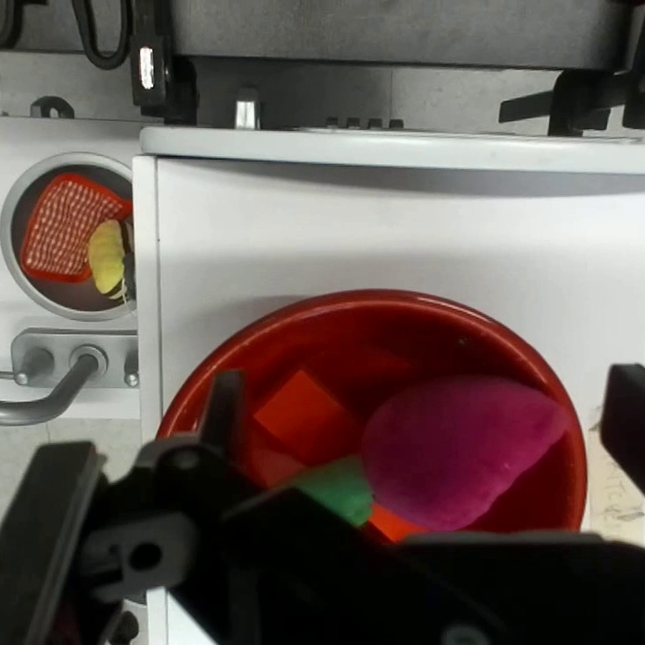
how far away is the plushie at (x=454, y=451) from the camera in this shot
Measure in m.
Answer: 0.223 m
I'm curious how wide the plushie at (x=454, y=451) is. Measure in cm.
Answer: 6.6 cm
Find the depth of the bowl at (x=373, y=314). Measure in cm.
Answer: 23.2 cm
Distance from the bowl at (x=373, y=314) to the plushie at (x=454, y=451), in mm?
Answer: 55 mm
